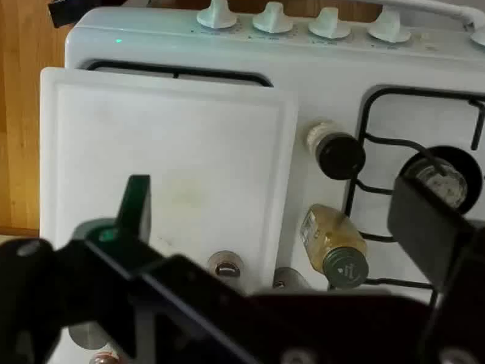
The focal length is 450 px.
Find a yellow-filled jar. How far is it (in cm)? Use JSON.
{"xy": [332, 246], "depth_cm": 45.3}
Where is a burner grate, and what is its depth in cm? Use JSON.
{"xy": [472, 99], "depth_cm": 50.3}
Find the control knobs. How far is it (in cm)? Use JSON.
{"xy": [330, 25], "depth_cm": 52.9}
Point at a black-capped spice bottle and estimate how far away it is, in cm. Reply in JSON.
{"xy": [336, 152], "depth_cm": 46.2}
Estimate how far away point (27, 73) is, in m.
1.485
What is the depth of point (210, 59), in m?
0.514
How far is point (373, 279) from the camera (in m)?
0.550
